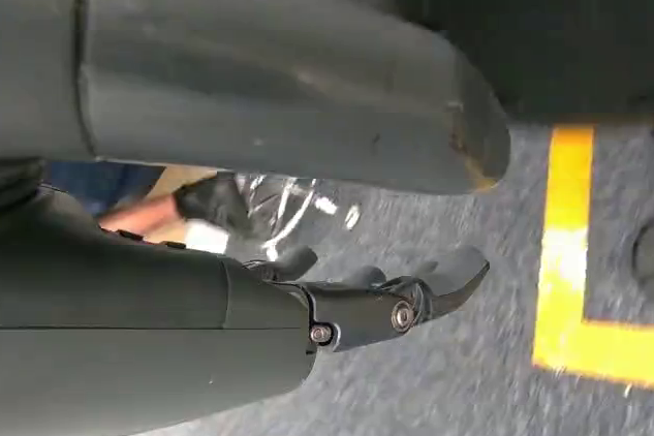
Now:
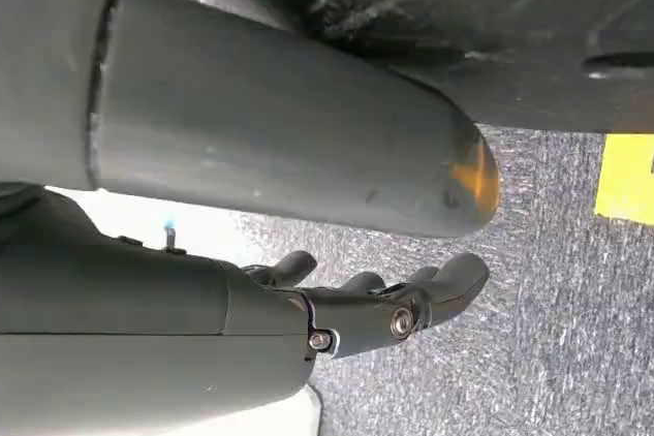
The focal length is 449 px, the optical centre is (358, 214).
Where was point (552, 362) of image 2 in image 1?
out of view
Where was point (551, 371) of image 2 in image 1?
out of view
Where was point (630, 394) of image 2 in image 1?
out of view
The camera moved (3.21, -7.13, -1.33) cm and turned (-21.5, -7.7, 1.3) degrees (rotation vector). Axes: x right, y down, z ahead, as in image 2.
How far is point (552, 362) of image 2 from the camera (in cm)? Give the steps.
Same point in image 1: out of view, so can't triangulate
Depth ≈ 38.9 cm
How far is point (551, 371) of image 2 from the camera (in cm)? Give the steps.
Same point in image 1: out of view, so can't triangulate
Depth ≈ 39.0 cm
